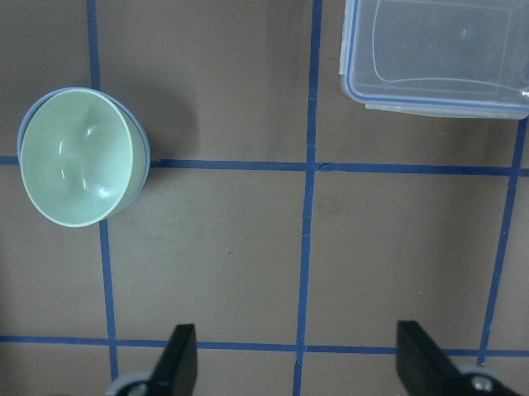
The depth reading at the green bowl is four hundred thirty-two millimetres.
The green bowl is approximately one hundred thirty-three millimetres in width.
